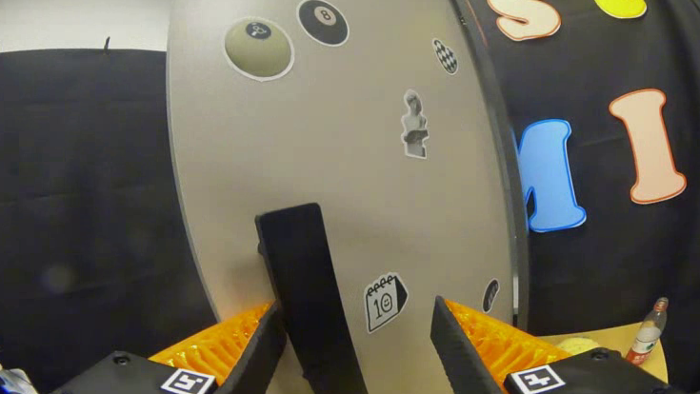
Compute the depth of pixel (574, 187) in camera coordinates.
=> The depth is 52.0 cm.
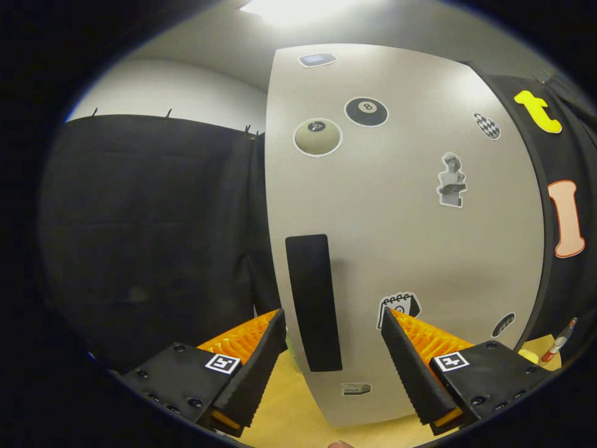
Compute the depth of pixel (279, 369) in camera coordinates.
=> The depth is 53.2 cm.
